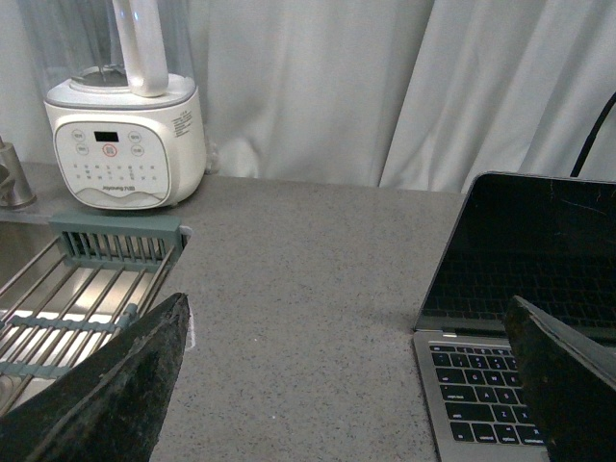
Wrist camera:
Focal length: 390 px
Determine the additional camera distance of the white curtain at pixel 309,87 over pixel 243,350. Reply in plain English.
The camera's distance to the white curtain at pixel 309,87 is greater than its distance to pixel 243,350 by 23.3 cm.
What distance separates pixel 284,117 from the camera? Reply in plain English.
The photo places pixel 284,117 at a depth of 66.7 cm.
dist the white appliance at pixel 124,144 to pixel 243,350? Reply in plain English.
Going straight from the white appliance at pixel 124,144 to pixel 243,350 covers 32.7 cm.
Need the farther of pixel 577,401 and the white appliance at pixel 124,144 from the camera. Reply in plain English.
Of the two, pixel 577,401 and the white appliance at pixel 124,144, the farther is the white appliance at pixel 124,144.
If I'm looking through this camera, how far away is pixel 140,117? Reply in plain English.
Along the camera's viewing axis, pixel 140,117 is 50.7 cm out.
